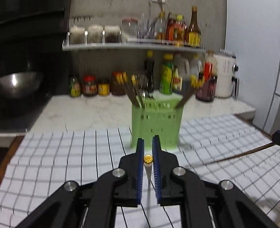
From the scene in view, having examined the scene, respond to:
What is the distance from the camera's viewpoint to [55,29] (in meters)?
0.636

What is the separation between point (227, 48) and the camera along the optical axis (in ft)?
3.053

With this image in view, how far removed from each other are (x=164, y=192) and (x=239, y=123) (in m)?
0.674

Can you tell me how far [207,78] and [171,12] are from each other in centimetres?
46.8

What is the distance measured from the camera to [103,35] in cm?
69.7

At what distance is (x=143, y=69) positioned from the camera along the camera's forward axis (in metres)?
0.894

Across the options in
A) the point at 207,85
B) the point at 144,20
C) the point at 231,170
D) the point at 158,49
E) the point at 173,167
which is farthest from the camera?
the point at 158,49

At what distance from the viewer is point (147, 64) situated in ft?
2.825

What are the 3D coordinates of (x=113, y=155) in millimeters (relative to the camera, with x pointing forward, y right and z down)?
(407, -72, 113)

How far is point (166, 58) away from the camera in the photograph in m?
0.847

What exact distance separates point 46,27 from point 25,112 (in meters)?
0.457

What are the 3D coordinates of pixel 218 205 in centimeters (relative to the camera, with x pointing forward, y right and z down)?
(6.1, 4.0, 4.8)

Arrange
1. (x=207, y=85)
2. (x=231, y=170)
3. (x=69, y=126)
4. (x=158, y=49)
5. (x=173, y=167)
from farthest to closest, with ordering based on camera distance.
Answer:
(x=158, y=49)
(x=207, y=85)
(x=69, y=126)
(x=231, y=170)
(x=173, y=167)

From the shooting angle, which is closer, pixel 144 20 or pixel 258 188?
pixel 258 188

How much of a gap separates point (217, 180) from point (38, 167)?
455 mm

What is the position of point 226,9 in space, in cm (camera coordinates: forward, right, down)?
(82.2, 65.4, -78.6)

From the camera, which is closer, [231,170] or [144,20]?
[231,170]

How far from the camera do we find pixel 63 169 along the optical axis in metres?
0.334

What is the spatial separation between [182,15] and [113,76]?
23.37 inches

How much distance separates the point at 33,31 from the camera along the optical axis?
59.8 cm

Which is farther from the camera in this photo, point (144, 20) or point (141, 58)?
point (141, 58)

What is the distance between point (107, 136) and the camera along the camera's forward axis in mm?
492

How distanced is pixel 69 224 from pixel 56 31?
0.871m
